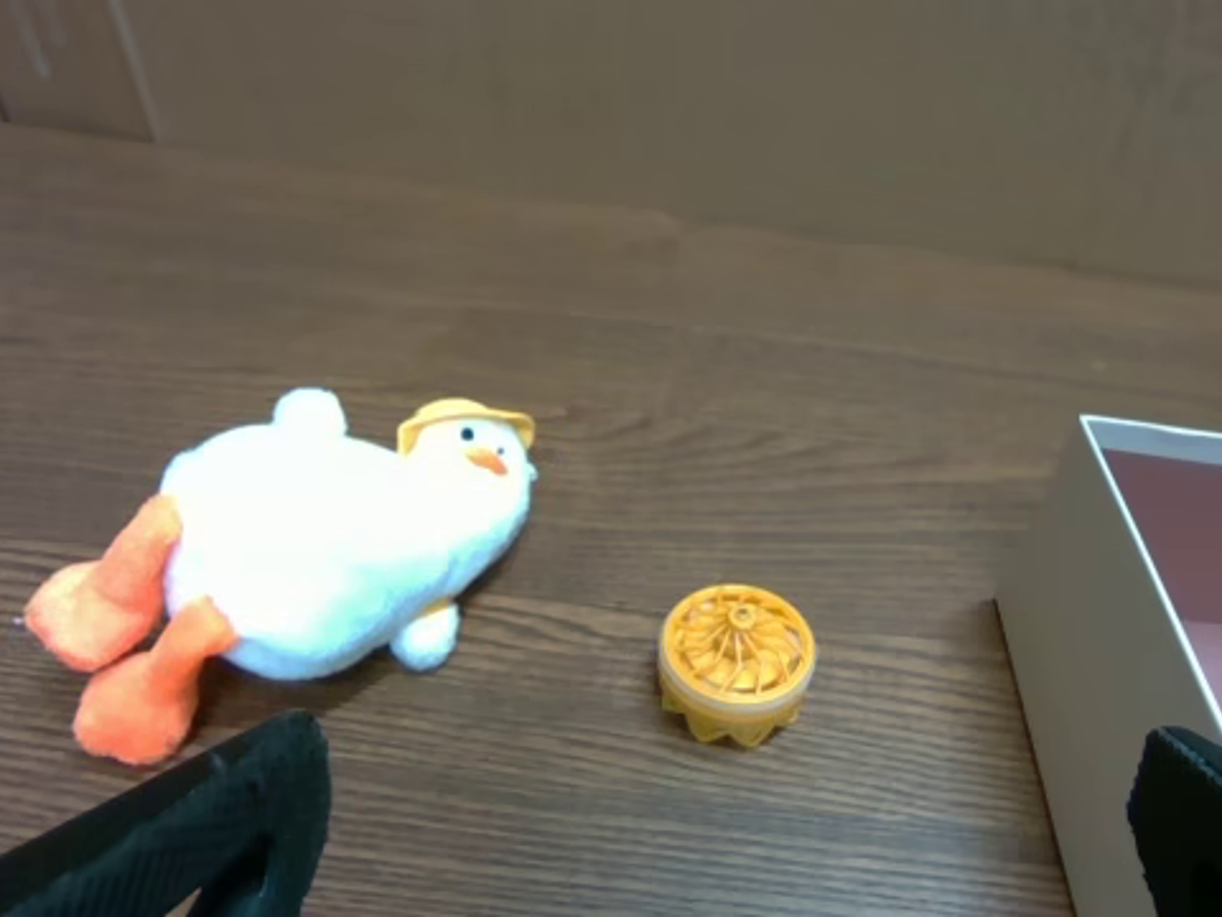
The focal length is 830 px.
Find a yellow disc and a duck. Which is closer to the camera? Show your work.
Yellow disc: pixel (734, 666), depth ≈ 26.6 cm
Duck: pixel (327, 551), depth ≈ 23.7 cm
Comparison: 23.7 < 26.6
Closer: duck
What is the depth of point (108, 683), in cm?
23.1
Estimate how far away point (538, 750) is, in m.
0.260
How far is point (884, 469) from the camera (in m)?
0.394
